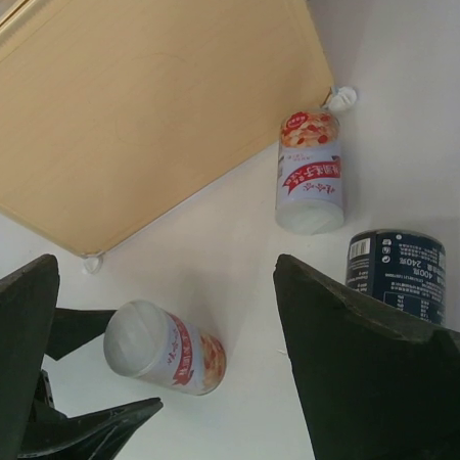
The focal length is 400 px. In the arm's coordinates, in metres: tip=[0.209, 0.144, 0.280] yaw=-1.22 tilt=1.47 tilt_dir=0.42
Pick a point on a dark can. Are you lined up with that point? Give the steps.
Dark can: pixel (396, 266)
Spot straight below the gripper: (335, 377)
Gap right in the picture ≈ 0.073 m
Gap up in the picture ≈ 0.062 m
Picture right, in the arm's axes = (cos(yaw), sin(yaw)) = (cos(-1.22), sin(-1.22)) = (0.344, -0.939)
Picture up, in the arm's axes = (-sin(yaw), cos(yaw)) = (0.939, 0.344)
Move = gap right × picture right + gap up × picture up = 0.073 × (0.344, -0.939) + 0.062 × (0.939, 0.344) = (0.083, -0.047) m
Goal = tip + move = (0.209, 0.144) + (0.083, -0.047) = (0.292, 0.097) m
Length of the move = √(0.083² + (-0.047)²) = 0.095 m
Lined up (within 0.02 m)? 0.095 ≥ 0.02, so no
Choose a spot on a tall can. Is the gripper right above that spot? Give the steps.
Tall can: pixel (309, 182)
Spot straight below the gripper: (335, 377)
Gap right in the picture ≈ 0.023 m, ignoring height (the point only appears left of the landing spot because of the viewpoint)
Gap up in the picture ≈ 0.167 m
Picture right, in the arm's axes = (cos(yaw), sin(yaw)) = (cos(-1.22), sin(-1.22)) = (0.344, -0.939)
Picture up, in the arm's axes = (-sin(yaw), cos(yaw)) = (0.939, 0.344)
Move = gap right × picture right + gap up × picture up = 0.023 × (0.344, -0.939) + 0.167 × (0.939, 0.344) = (0.165, 0.036) m
Goal = tip + move = (0.209, 0.144) + (0.165, 0.036) = (0.374, 0.180) m
Length of the move = √(0.165² + 0.036²) = 0.169 m
Lined up (within 0.02 m)? 0.169 ≥ 0.02, so no
